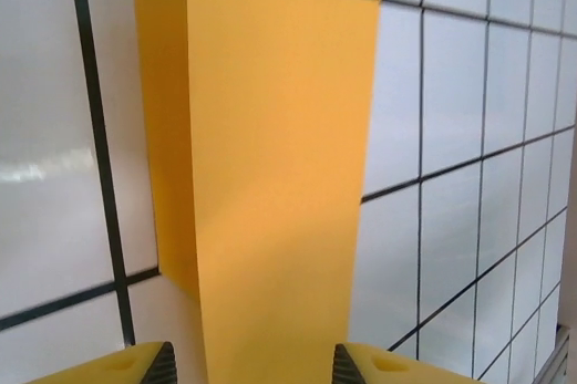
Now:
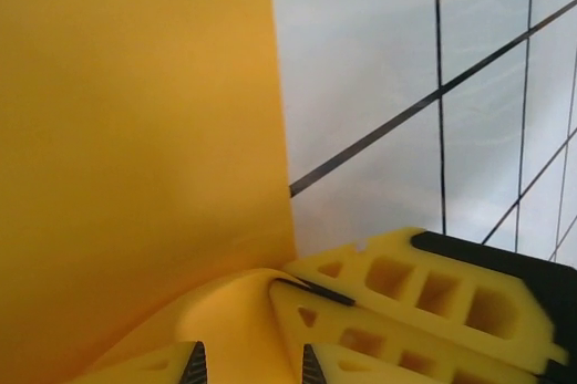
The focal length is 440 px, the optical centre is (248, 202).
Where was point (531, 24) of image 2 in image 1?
[483, 152]
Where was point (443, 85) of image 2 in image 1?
[422, 176]
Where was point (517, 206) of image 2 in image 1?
[475, 285]
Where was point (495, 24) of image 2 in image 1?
[458, 146]
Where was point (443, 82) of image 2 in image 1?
[422, 174]
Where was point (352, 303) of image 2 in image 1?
moved
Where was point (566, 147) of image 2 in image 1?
[516, 253]
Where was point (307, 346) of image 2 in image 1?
on the gripper
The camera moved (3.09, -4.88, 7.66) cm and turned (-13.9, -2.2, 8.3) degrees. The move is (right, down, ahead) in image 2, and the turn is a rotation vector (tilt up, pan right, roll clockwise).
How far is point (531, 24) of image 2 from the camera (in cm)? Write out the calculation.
In image 1: (483, 152)
Lens distortion: small
Corrected for the turn = (483, 152) rotated by (13.9, 2.2, -8.3) degrees = (504, -3)
Parallax in x = 504 − 531 = -27 px
Pixels from centre = 504 − 248 = 256 px
Depth = (focal length × move right − pixels from centre × move ahead) ÷ parallax = (440 × 3.09 − 256 × 7.66) ÷ (-27) = (1359.6 − 1960.96) ÷ (-27) = -601.36 ÷ (-27) = 22.3 cm
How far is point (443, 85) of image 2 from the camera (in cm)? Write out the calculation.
In image 1: (422, 176)
Lens distortion: small
Corrected for the turn = (422, 176) rotated by (13.9, 2.2, -8.3) degrees = (438, 35)
Parallax in y = 35 − 85 = -50 px
Pixels from centre = 35 − 202 = -167 px
Depth = (focal length × move down − pixels from centre × move ahead) ÷ parallax = (440 × (-4.88) − (-167) × 7.66) ÷ (-50) = (-2147.2 − (-1279.22)) ÷ (-50) = -867.98 ÷ (-50) = 17.4 cm
